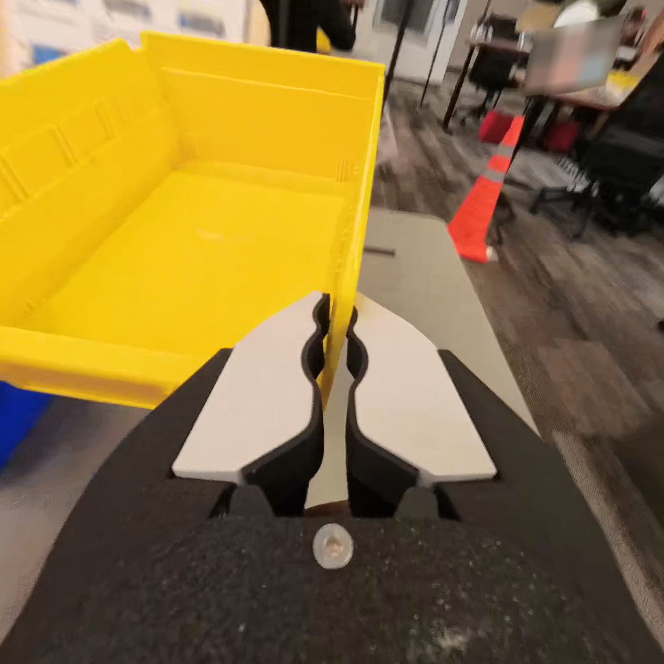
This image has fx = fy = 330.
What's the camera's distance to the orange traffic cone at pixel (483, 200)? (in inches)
Maybe 68.5 in.
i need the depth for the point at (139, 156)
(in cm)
Roughly 28.0 cm from the viewpoint.
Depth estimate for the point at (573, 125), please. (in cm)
358.2 cm, roughly.
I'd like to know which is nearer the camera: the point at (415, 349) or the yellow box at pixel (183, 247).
It's the point at (415, 349).
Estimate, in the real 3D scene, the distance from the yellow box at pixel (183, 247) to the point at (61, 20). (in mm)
Somewhere around 404 mm.
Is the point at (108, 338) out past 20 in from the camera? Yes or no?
No.
